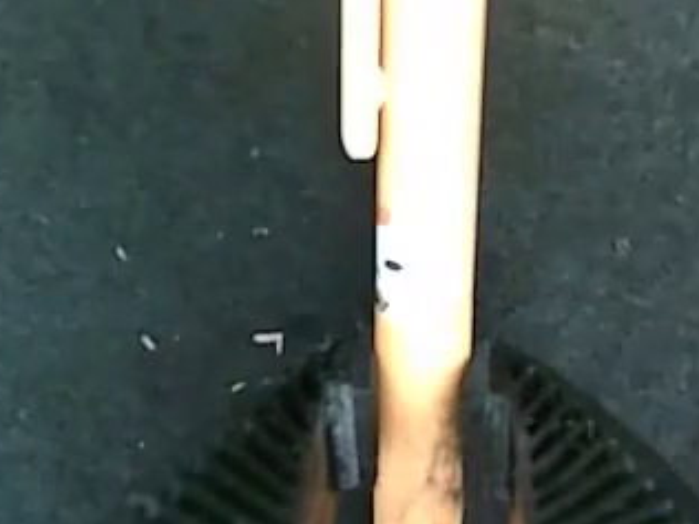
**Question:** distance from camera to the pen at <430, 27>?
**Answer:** About 0.116m.

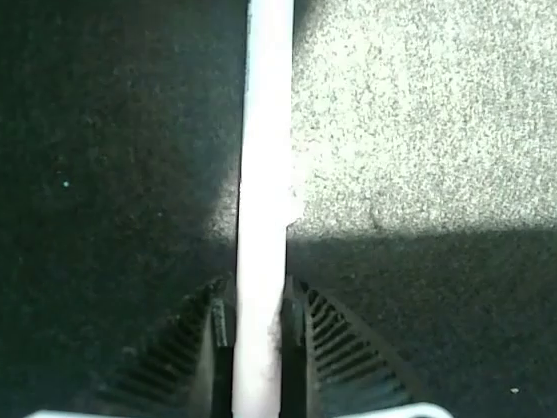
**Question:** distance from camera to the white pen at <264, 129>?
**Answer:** About 0.131m.

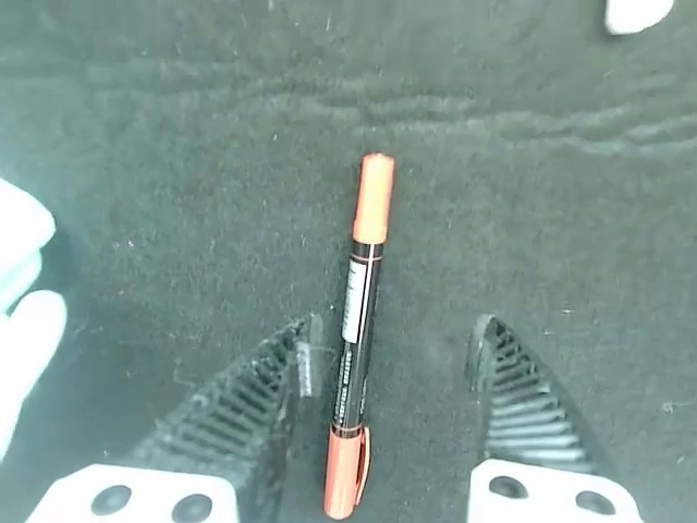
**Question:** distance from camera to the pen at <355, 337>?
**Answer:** About 0.173m.

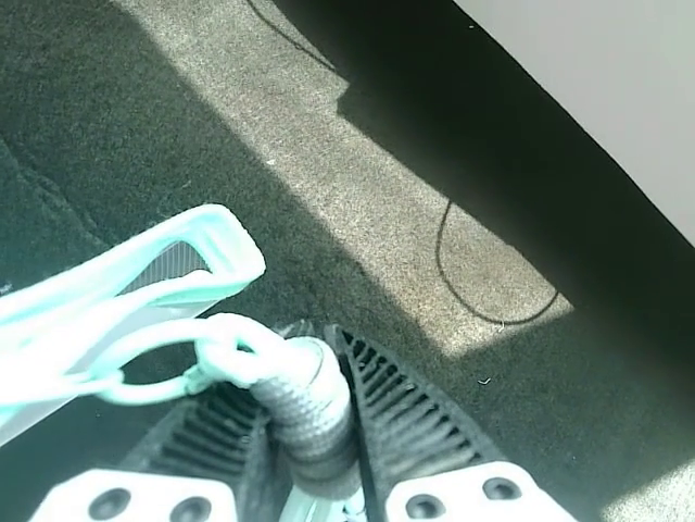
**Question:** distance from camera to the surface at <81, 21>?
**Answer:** About 0.323m.

